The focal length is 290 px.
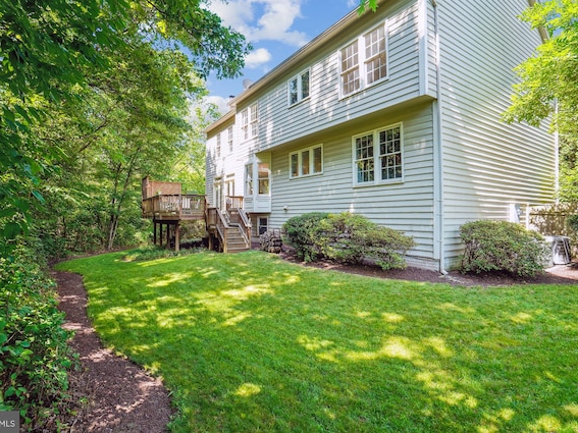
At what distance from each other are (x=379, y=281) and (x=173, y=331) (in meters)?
3.98

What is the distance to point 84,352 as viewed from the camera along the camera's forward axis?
360cm

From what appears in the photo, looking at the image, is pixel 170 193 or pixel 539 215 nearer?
pixel 539 215

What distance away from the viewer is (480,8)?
8.27 meters

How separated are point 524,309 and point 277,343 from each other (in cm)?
391

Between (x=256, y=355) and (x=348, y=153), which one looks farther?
(x=348, y=153)

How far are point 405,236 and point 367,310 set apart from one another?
2.94 meters

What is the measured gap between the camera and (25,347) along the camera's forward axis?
7.37 ft

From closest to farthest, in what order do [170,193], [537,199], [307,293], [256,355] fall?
[256,355] < [307,293] < [537,199] < [170,193]

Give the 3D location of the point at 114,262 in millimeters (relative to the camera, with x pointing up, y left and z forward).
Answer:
(-1741, 6622, 10556)

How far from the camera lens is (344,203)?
30.5 feet

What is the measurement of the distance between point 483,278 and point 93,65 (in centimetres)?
756

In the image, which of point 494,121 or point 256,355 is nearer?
point 256,355

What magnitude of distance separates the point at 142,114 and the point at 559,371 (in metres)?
7.89

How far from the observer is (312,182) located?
10524 millimetres

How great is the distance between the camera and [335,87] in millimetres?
8841

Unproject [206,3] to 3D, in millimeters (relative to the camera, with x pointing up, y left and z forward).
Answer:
(3697, 1443, 4915)

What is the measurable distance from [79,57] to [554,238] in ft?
35.0

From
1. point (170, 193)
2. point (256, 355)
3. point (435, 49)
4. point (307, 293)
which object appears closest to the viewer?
point (256, 355)

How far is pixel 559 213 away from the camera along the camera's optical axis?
350 inches

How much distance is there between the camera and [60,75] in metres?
1.78

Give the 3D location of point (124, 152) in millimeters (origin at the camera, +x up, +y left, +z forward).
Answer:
(3418, 8768, 14869)

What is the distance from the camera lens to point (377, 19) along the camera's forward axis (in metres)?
7.79
